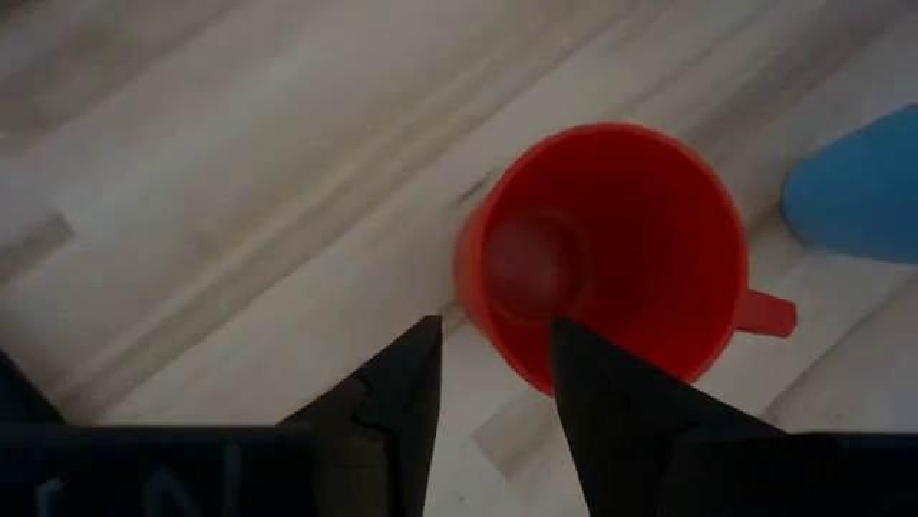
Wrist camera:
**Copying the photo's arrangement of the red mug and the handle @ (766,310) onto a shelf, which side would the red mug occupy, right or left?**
left

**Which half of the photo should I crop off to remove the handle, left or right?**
right

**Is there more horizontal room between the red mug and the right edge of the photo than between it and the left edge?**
no

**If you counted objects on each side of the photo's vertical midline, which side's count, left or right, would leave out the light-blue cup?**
left

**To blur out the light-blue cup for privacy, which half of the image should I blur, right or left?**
right

